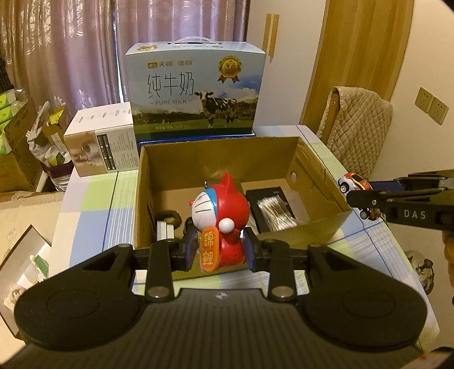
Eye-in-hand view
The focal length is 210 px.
Someone named the side of the toy car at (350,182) that the figurine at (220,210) is on and got it wrong. Which side did they name, right or left?
1. left 2. right
=> 2.
From this camera angle, which side of the toy car should you search to find the figurine: left or right?
1. left 2. right
=> 1.
